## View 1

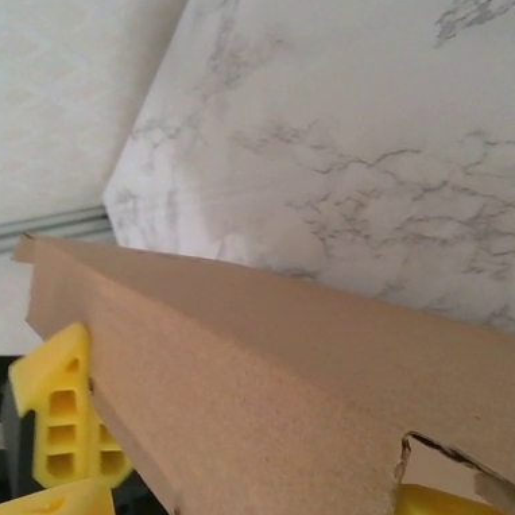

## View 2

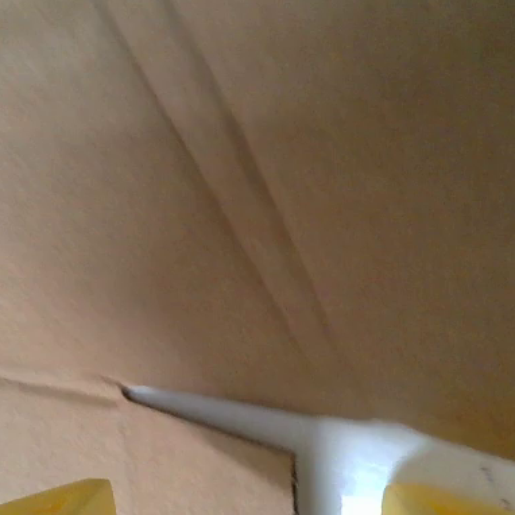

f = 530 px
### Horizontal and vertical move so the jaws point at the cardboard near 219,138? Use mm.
left: 6; up: 59

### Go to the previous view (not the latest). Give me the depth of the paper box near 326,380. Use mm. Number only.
96

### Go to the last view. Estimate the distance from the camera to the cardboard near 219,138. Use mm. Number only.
97

